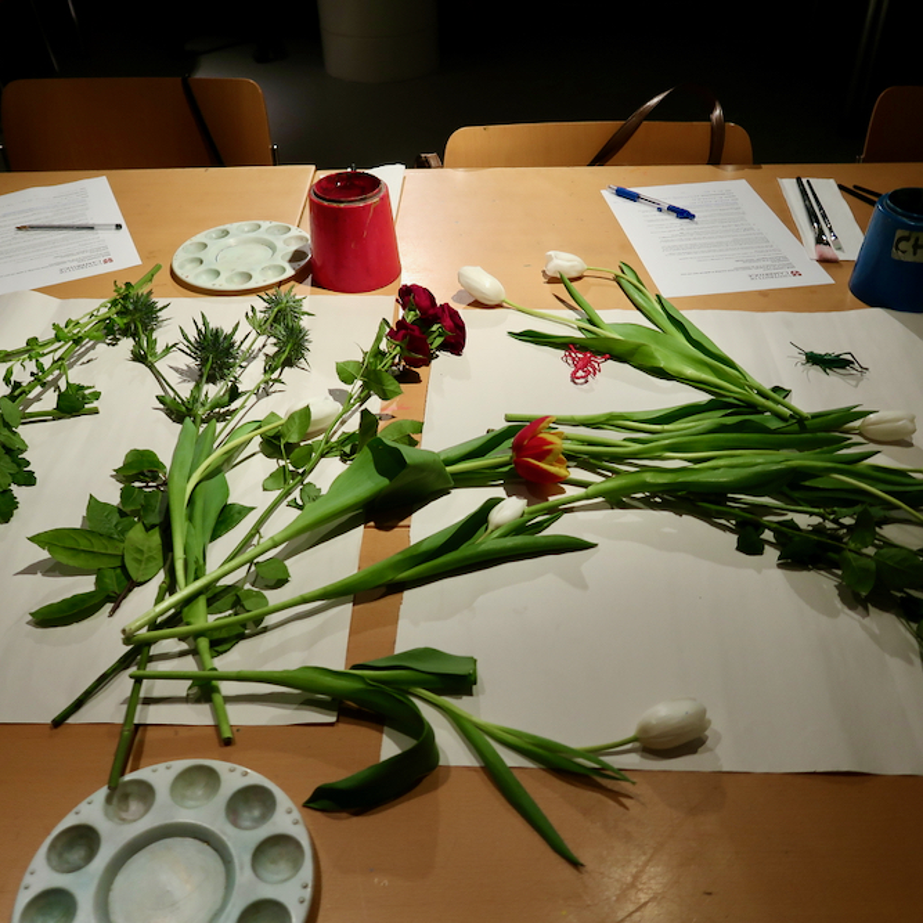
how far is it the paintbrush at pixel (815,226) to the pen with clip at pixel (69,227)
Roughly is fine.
About 0.9 m
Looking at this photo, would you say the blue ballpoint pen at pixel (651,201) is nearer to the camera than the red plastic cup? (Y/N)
N
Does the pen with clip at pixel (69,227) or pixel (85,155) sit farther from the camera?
Pixel (85,155)
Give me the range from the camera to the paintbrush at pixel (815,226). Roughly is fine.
About 1.2 m
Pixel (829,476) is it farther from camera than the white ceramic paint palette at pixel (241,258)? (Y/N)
N
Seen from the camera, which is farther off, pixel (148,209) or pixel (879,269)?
Pixel (148,209)
